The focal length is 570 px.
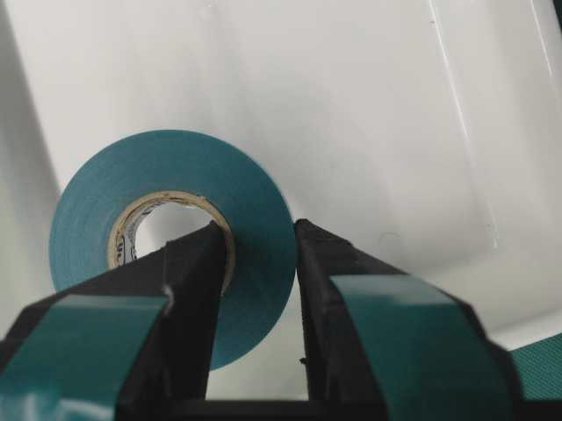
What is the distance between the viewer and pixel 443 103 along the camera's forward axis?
0.751ft

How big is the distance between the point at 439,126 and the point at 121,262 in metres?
0.139

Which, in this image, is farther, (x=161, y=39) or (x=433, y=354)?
(x=161, y=39)

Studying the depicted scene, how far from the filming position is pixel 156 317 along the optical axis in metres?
0.085

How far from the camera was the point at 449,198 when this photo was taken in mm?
229

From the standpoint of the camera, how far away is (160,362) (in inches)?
3.32

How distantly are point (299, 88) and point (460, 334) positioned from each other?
0.520 feet

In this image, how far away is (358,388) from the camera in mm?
78

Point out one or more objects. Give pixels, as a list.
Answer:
- teal tape (176, 238)

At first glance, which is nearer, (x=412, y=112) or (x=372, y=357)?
(x=372, y=357)

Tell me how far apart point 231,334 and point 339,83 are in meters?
0.118

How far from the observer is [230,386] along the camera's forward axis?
219 millimetres

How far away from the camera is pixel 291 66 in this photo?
0.223 metres

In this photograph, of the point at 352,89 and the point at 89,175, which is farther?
the point at 352,89

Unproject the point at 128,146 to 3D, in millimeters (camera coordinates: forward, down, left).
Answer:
(150, -19, 39)

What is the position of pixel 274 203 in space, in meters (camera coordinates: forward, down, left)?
(0.147, -0.004, 0.001)

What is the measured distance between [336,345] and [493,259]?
162mm

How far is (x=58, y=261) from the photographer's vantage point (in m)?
0.152
